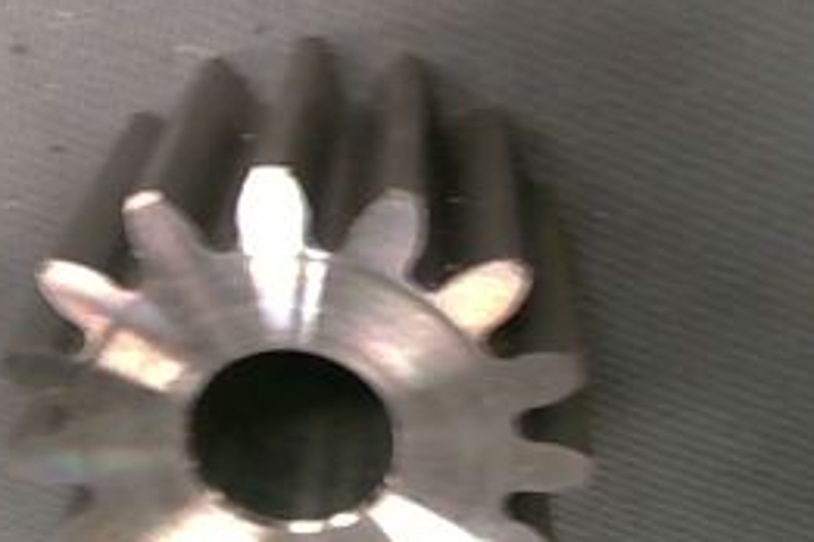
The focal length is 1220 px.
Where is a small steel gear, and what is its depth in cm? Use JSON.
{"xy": [319, 428], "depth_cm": 8.8}
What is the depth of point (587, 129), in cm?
10.3
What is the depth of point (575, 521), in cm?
12.1
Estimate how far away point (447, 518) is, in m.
0.083
